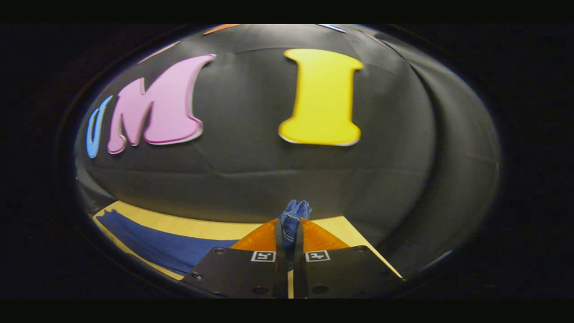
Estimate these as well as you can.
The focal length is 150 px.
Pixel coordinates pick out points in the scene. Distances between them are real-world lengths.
Question: Compute the norm of the vector from pixel (234, 98) to pixel (380, 120). Answer in a sentence.
Answer: It comes to 37.4 cm.

Question: Say how far pixel (277, 89) is from pixel (391, 136). Tell me briefly.
Answer: About 34.7 cm, straight-line.

Question: Out of pixel (169, 157) and pixel (391, 136), which one is the farther away? Answer in a sentence.
Answer: It would be pixel (391, 136).

Question: Say how much deeper pixel (363, 216) sits than pixel (380, 120). Tell me briefly.
Answer: 13.3 cm behind.

Question: Depth comparison between pixel (224, 210) and pixel (277, 89): which is farther? Answer in a sentence.
Answer: It would be pixel (224, 210).

Question: What's the depth of pixel (234, 98) in this frame? Tell me briefly.
Answer: 25.0 cm, roughly.

